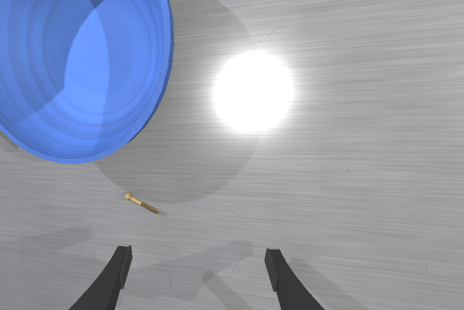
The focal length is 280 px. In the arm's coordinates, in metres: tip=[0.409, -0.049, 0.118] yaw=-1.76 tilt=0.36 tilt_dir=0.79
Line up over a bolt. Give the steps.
Bolt: pixel (140, 202)
Where the gripper would land: (209, 234)
Error right in the picture ≈ -0.048 m
Error up in the picture ≈ 0.016 m
Picture right, in the arm's axes = (cos(yaw), sin(yaw)) = (cos(-1.76), sin(-1.76)) = (-0.188, -0.982)
Picture up, in the arm's axes = (-sin(yaw), cos(yaw)) = (0.982, -0.188)
Move = error right × picture right + error up × picture up = -0.048 × (-0.188, -0.982) + 0.016 × (0.982, -0.188) = (0.025, 0.044) m
Target = tip + move = (0.409, -0.049) + (0.025, 0.044) = (0.434, -0.005) m
Distance to move = √(0.025² + 0.044²) = 0.051 m
Lined up to begin with (within 0.02 m)? 0.051 ≥ 0.02, so no
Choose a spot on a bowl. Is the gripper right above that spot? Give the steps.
Bowl: pixel (67, 43)
Where the gripper would land: (209, 234)
Error right in the picture ≈ -0.099 m
Error up in the picture ≈ 0.118 m
Picture right, in the arm's axes = (cos(yaw), sin(yaw)) = (cos(-1.76), sin(-1.76)) = (-0.188, -0.982)
Picture up, in the arm's axes = (-sin(yaw), cos(yaw)) = (0.982, -0.188)
Move = error right × picture right + error up × picture up = -0.099 × (-0.188, -0.982) + 0.118 × (0.982, -0.188) = (0.134, 0.075) m
Target = tip + move = (0.409, -0.049) + (0.134, 0.075) = (0.543, 0.026) m
Distance to move = √(0.134² + 0.075²) = 0.154 m
Lined up (within 0.02 m)? 0.154 ≥ 0.02, so no
